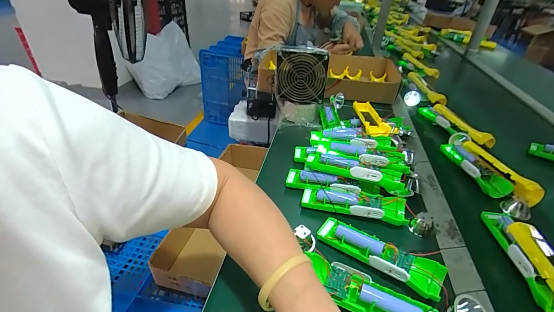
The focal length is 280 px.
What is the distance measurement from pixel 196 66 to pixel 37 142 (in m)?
2.662

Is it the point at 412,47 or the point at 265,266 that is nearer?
the point at 265,266

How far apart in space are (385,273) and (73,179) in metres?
0.350

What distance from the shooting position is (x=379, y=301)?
322 mm

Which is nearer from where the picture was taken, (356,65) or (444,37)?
(356,65)

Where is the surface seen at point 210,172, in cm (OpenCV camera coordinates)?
(-6.9, 1.7, 29.5)

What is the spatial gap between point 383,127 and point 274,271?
45.6cm

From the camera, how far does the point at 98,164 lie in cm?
20.1

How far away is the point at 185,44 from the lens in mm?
2599

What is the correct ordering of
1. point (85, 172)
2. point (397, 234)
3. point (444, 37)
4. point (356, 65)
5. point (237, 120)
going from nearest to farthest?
point (85, 172)
point (397, 234)
point (356, 65)
point (237, 120)
point (444, 37)

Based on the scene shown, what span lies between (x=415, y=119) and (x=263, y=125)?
1.716 feet

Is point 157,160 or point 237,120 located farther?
point 237,120

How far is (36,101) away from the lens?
177mm

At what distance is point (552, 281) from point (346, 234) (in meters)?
0.251

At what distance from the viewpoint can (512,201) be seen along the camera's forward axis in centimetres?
49.9

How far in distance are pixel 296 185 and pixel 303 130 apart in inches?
9.11

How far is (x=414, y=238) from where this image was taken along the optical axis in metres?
0.440

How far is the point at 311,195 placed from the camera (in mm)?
486

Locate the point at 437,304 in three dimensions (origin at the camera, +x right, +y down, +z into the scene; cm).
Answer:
(18.9, 17.6, 33.6)

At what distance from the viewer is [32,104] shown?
17.5cm

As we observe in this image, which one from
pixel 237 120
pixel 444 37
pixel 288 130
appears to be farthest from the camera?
pixel 444 37

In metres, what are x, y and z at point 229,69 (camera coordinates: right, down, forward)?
(-0.327, -0.596, 1.960)

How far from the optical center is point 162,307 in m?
0.509
